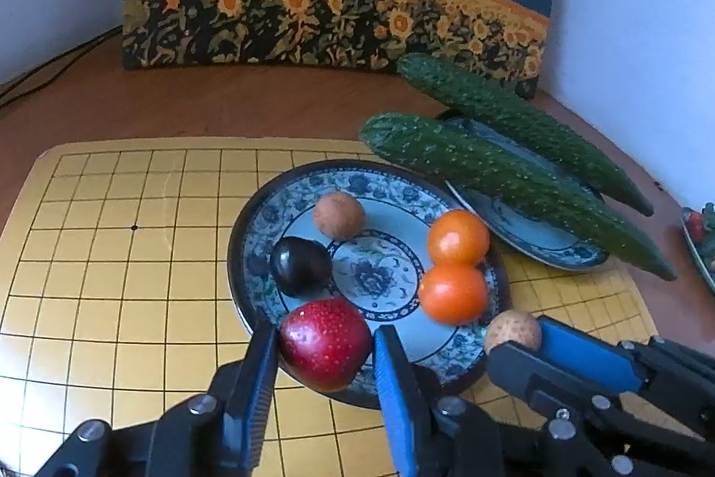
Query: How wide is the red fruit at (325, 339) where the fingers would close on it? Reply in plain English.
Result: For the red fruit at (325, 339), the width is 2.9 cm.
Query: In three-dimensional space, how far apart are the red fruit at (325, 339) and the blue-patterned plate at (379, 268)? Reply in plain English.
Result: From the red fruit at (325, 339) to the blue-patterned plate at (379, 268) it is 9.0 cm.
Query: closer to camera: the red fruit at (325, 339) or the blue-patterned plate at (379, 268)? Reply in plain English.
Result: In the comparison between the red fruit at (325, 339) and the blue-patterned plate at (379, 268), the closer to the camera is the red fruit.
